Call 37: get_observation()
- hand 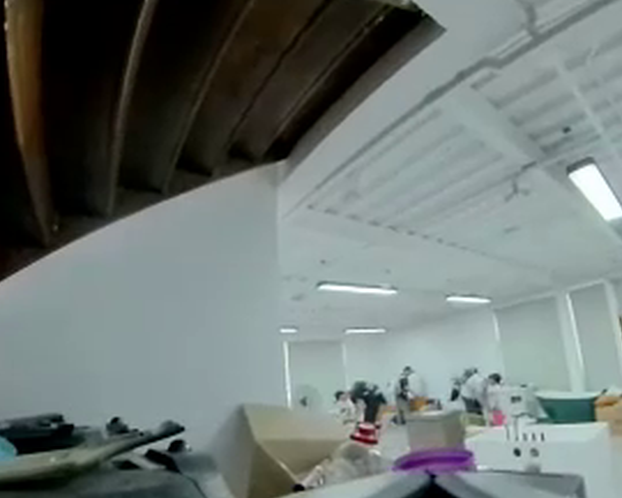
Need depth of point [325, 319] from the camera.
5.47m.
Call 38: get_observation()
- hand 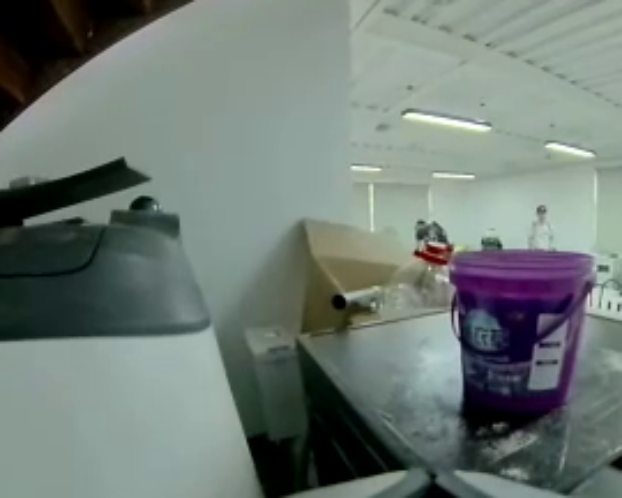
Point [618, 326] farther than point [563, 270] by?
0.21m.
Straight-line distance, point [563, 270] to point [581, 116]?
4.67m.
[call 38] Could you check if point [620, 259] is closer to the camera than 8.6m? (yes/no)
Yes.
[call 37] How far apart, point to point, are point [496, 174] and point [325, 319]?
3.70m.
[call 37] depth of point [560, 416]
4.05m.
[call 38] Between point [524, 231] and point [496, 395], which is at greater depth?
Point [524, 231].
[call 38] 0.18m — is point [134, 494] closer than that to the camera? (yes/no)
No.
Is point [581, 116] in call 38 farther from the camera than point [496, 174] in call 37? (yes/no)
Yes.
